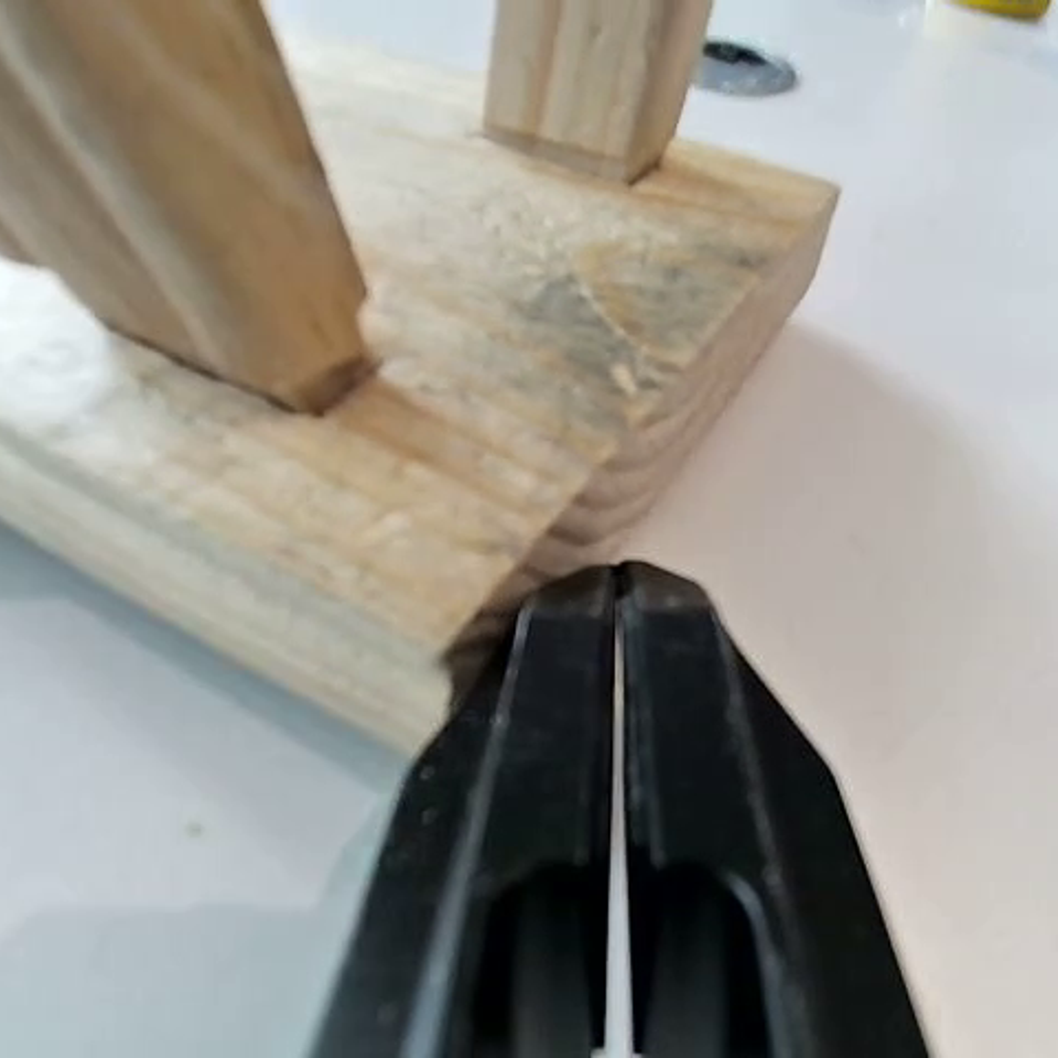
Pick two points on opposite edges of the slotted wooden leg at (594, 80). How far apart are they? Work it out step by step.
Real size: about 4.0 cm
Edges: (492, 67), (684, 93)
Size in the image = sqrt((684 - 492)^2 + (93 - 67)^2) = 194 px
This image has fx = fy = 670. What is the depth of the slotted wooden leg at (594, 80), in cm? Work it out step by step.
Depth = focal length * real size / size in the image = 670 * 4.0 / 194 = 13.8 cm
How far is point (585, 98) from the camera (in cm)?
13.1
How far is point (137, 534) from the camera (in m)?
0.089
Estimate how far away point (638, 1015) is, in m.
0.063
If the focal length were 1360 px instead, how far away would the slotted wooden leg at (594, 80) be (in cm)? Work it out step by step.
Depth = focal length * real size / size in the image = 1360 * 4.0 / 194 = 28.0 cm
